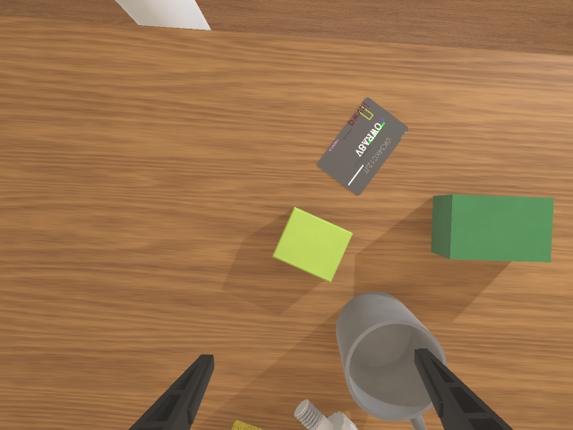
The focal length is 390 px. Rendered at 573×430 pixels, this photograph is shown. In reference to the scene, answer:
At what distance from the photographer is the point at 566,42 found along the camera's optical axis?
125.6cm

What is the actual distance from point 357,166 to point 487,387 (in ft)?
0.866

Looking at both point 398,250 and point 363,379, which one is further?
point 398,250

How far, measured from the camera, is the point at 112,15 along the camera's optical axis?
52.73 inches

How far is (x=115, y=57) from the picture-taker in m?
0.404

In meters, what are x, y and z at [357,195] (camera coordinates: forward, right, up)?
(0.394, 0.073, 0.019)

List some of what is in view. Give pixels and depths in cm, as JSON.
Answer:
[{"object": "card", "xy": [363, 146], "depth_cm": 39.1}, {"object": "mug", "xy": [385, 357], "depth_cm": 39.2}, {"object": "block", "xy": [312, 245], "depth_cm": 36.6}]

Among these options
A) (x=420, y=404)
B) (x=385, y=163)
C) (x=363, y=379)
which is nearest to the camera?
(x=420, y=404)

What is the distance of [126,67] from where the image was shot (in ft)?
1.325

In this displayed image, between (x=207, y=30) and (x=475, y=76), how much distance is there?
0.899ft

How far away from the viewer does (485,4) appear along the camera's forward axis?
126.9 cm

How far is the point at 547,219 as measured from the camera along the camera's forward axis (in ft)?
1.088

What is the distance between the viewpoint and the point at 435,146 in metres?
0.388

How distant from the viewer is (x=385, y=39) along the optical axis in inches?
50.79

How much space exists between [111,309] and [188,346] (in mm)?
86

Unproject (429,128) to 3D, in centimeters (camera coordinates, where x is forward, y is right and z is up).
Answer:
(38.8, 14.5, 8.7)

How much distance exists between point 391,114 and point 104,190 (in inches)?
11.78
